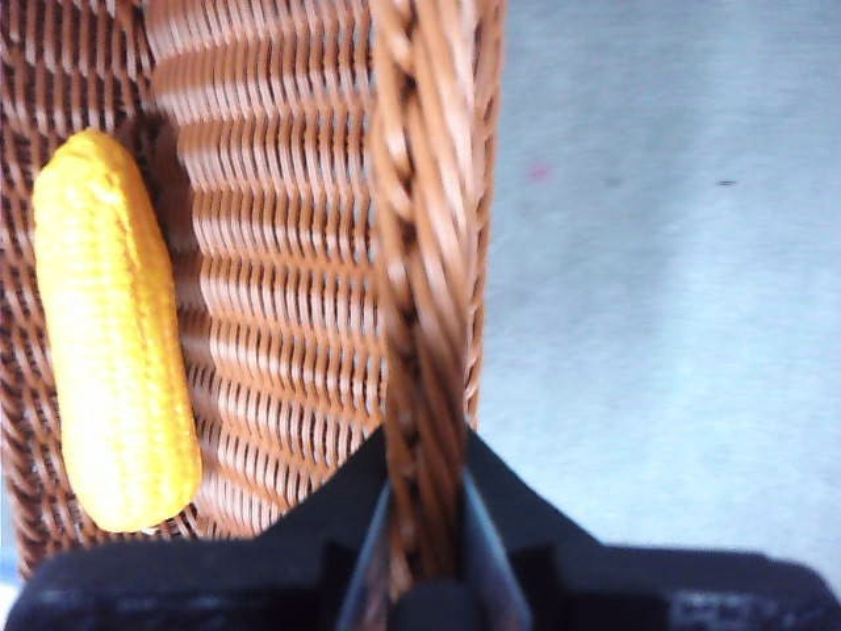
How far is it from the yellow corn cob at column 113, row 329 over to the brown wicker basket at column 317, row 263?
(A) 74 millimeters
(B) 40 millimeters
A
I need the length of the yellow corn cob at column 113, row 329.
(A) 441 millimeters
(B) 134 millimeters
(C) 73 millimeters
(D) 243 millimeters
B
